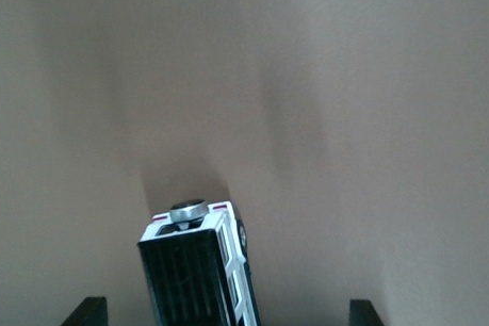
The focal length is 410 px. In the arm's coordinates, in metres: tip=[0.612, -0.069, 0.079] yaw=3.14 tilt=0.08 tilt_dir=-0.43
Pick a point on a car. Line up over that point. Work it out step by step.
Car: pixel (194, 244)
Spot straight below the gripper: (245, 260)
Offset right in the picture ≈ -0.021 m
Offset up in the picture ≈ 0.018 m
Picture right, in the arm's axes = (cos(yaw), sin(yaw)) = (cos(3.14), sin(3.14)) = (-1.000, 0.002)
Picture up, in the arm's axes = (-sin(yaw), cos(yaw)) = (-0.002, -1.000)
Move = offset right × picture right + offset up × picture up = -0.021 × (-1.000, 0.002) + 0.018 × (-0.002, -1.000) = (0.021, -0.018) m
New position = tip + move = (0.612, -0.069) + (0.021, -0.018) = (0.633, -0.087) m
Distance to move = √(0.021² + (-0.018)²) = 0.028 m
Lined up before moving (within 0.02 m)? 0.028 ≥ 0.02, so no
